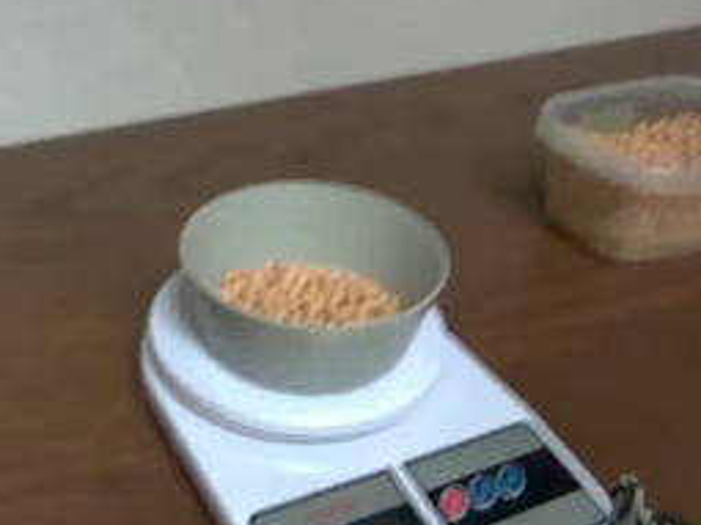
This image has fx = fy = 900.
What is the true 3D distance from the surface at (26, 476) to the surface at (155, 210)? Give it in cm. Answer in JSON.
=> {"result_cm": 24.0}
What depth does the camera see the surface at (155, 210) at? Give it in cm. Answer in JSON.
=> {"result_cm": 58.0}
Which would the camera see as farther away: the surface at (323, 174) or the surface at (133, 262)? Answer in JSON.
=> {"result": "surface at (323, 174)"}
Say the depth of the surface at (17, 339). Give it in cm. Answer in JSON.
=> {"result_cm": 45.5}
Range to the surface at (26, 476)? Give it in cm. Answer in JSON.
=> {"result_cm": 37.8}
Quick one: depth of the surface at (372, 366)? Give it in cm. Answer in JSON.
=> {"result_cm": 38.8}
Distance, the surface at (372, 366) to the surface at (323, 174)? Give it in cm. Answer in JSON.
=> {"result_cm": 28.0}
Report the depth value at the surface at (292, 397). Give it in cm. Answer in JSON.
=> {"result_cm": 39.0}
